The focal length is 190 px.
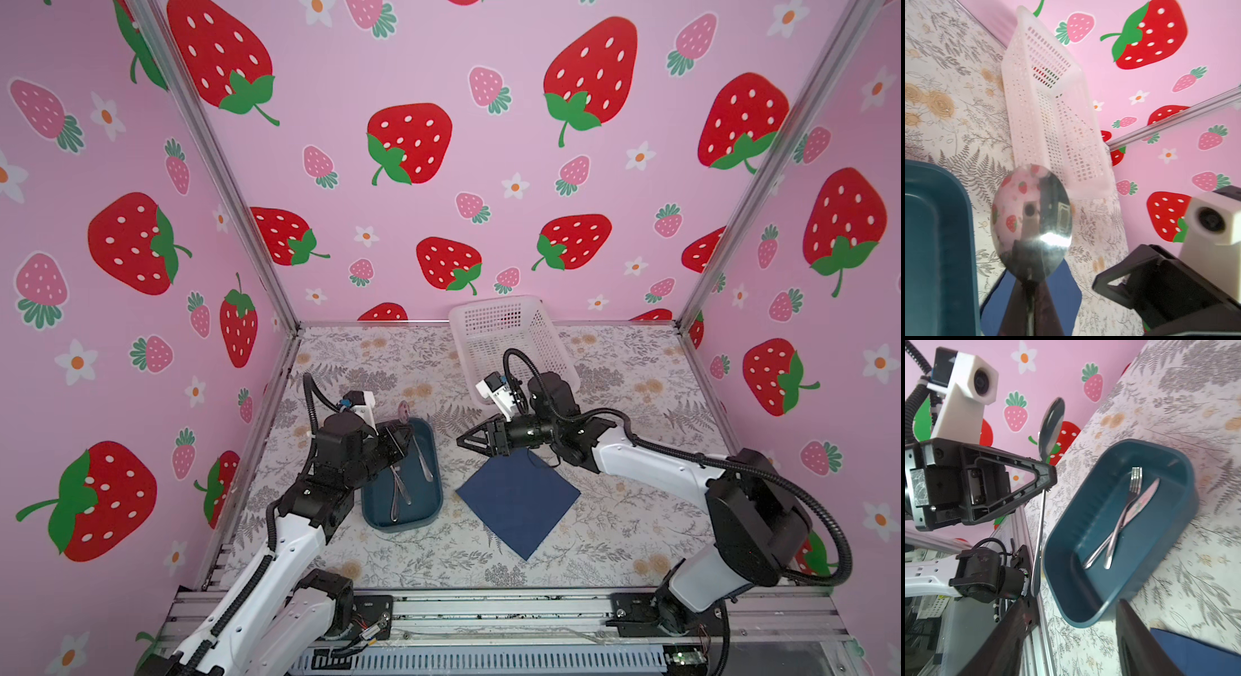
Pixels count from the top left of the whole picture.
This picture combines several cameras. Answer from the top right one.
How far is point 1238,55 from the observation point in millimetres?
671

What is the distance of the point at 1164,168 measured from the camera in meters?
0.85

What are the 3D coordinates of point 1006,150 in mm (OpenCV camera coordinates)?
(-134, -33, 357)

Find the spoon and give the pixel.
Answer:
[1032,221]

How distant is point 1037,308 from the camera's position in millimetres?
67

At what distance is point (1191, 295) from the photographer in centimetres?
19.2

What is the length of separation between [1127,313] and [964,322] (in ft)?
1.91

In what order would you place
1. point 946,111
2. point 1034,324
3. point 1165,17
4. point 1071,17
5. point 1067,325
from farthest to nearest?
point 1165,17, point 1071,17, point 1067,325, point 946,111, point 1034,324

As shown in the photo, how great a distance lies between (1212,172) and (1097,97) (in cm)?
46.3

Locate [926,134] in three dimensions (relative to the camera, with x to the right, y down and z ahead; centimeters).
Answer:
(-20.6, -4.6, 22.9)

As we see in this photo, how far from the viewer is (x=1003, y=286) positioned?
264 mm

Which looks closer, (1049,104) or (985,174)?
(985,174)

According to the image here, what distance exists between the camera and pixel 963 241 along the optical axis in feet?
0.60

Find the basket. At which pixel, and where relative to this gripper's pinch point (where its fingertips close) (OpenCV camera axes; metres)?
(1049, 116), offset (-0.050, -0.187, 0.439)

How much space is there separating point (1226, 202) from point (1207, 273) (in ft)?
0.23

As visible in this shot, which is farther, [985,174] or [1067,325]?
[1067,325]

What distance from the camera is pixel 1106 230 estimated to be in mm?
652

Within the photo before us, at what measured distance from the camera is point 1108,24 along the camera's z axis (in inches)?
20.05

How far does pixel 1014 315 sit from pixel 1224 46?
2.597ft
